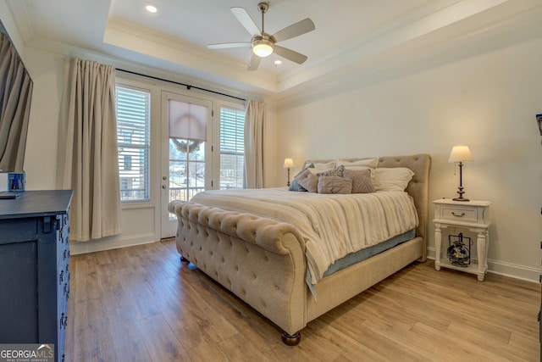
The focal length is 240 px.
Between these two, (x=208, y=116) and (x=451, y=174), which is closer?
(x=451, y=174)

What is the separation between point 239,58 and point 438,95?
2.99 m

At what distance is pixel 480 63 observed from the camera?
2771mm

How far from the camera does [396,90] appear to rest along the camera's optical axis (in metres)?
3.49

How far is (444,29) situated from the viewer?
2.69 meters

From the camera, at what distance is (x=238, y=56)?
4027 mm

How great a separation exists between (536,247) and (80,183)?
5152 millimetres

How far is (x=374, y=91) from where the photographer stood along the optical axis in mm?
3729

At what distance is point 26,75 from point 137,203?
84.7 inches

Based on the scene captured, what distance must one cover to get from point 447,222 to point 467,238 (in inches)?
16.3

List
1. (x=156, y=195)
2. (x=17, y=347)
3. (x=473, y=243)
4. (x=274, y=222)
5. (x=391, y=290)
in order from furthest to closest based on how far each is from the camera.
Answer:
(x=156, y=195)
(x=473, y=243)
(x=391, y=290)
(x=274, y=222)
(x=17, y=347)

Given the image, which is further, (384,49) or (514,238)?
(384,49)

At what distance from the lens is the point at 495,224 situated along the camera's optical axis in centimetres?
267

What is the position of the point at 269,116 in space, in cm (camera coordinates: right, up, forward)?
(-3, 142, 541)

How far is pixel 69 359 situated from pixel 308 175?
8.70ft

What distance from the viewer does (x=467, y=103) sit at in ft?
9.39

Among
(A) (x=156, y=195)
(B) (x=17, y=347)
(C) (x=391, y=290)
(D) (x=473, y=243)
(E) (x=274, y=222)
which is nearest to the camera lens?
(B) (x=17, y=347)

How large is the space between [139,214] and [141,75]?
213cm

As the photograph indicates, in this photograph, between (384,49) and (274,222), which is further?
(384,49)

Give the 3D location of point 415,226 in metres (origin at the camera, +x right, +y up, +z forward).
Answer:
(1.72, -0.55, 2.92)

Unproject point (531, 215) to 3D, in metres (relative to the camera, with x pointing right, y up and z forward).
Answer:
(2.63, -0.35, 2.47)

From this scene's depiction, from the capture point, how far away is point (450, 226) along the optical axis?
290 cm

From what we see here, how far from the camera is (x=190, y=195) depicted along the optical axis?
429 centimetres
